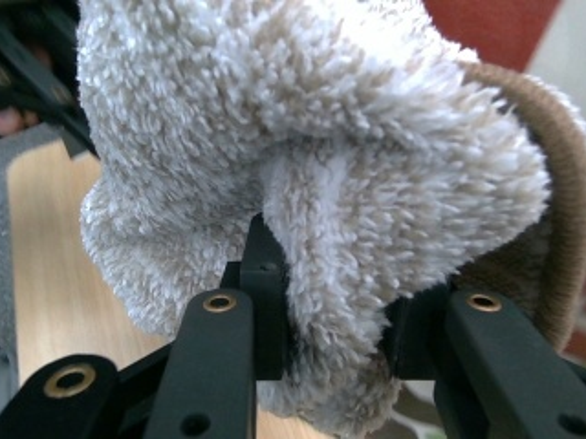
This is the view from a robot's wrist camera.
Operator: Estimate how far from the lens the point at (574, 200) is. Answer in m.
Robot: 0.070 metres.
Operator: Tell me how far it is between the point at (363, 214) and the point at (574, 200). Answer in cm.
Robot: 3.8 centimetres.
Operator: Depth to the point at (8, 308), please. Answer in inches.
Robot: 41.0 inches.
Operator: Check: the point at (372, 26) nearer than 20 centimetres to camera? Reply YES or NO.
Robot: YES.
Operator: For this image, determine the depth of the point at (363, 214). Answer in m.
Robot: 0.071 metres.
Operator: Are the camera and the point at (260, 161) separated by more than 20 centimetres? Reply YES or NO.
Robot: NO.
